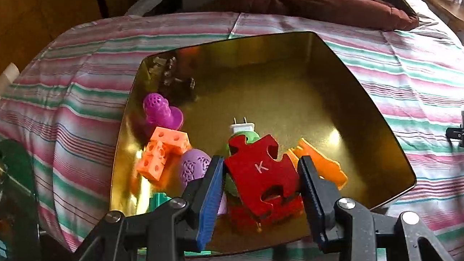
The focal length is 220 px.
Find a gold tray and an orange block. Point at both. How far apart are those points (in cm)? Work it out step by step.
Gold tray: at (287, 82), depth ~ 33.4 cm
Orange block: at (176, 142), depth ~ 22.4 cm
Gap in the image plane ~ 14.9 cm
Depth gap = 33.4 - 22.4 = 11.0 cm
Total distance = sqrt(gap in the image plane**2 + depth gap**2) = sqrt(14.9**2 + 11.0**2) = 18.5 cm
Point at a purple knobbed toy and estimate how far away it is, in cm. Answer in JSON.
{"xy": [161, 114], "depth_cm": 24.5}
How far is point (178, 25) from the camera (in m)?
0.48
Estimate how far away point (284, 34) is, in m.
0.33
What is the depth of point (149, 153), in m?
0.21
